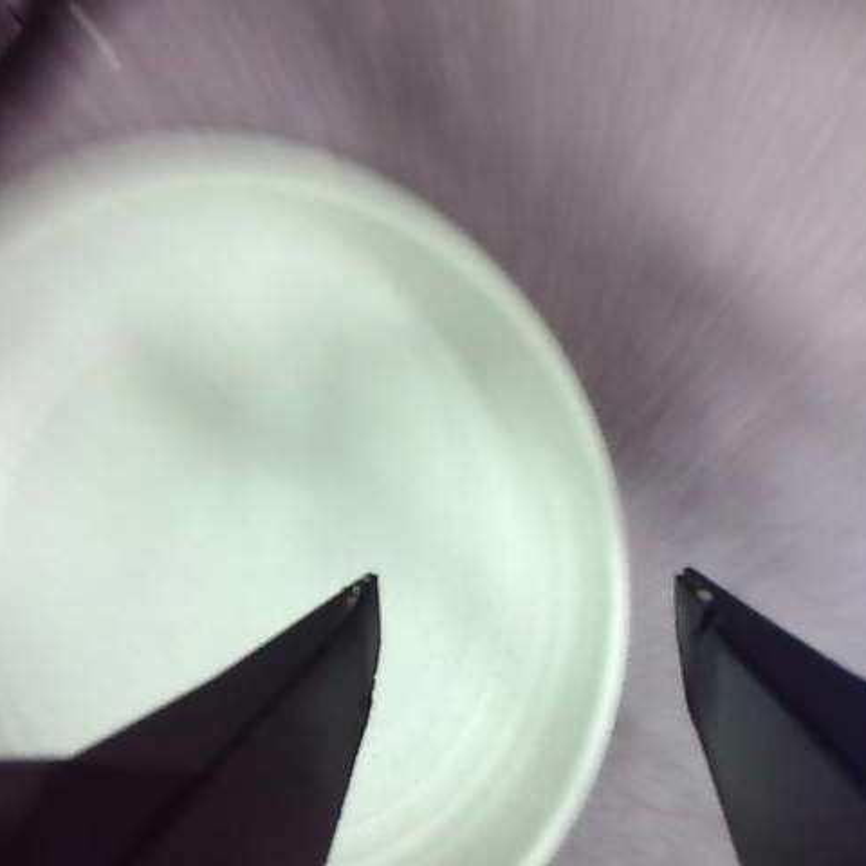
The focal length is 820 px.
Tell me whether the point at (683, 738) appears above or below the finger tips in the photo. In the photo, the point at (683, 738) is below the finger tips.
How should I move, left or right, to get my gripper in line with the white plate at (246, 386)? Confirmed: left.
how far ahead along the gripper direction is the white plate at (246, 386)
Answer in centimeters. 9.6 centimeters in the pointing direction.
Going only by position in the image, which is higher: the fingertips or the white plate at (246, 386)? The white plate at (246, 386) is higher in the image.
